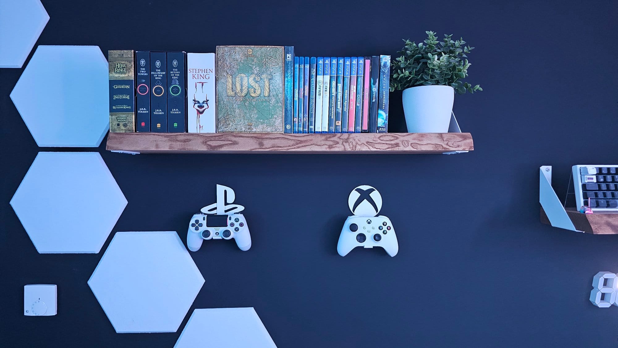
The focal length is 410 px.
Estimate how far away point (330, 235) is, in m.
1.07
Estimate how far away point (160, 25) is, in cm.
104.7
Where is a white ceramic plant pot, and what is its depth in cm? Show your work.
Pixel: (428, 108)
Endpoints: (405, 120), (454, 94)
Apparent span = sqrt((454 - 405)^2 + (120 - 94)^2) = 55 px
Real span: about 12.6 cm
Depth = focal length * real span / apparent span = 410 * 12.6 / 55 = 93.9 cm
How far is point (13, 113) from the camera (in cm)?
104.2
